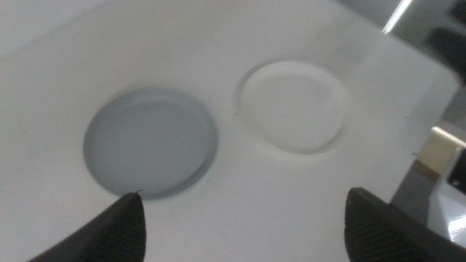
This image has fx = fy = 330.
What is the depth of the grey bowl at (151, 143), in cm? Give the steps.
True size ≈ 19.6 cm
Edges: (83, 144), (217, 144)
Apparent size = 217 − 83 = 134 px
Depth = focal length × true size ÷ apparent size = 330 × 19.6 ÷ 134 = 48.3 cm
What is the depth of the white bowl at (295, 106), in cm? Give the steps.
True size ≈ 17.7 cm
Edges: (247, 81), (341, 128)
Apparent size = √((341 − 247)² + (128 − 81)²) = 105 px
Depth = focal length × true size ÷ apparent size = 330 × 17.7 ÷ 105 = 55.6 cm
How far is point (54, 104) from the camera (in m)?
0.527
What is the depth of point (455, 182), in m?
0.504
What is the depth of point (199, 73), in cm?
58.4
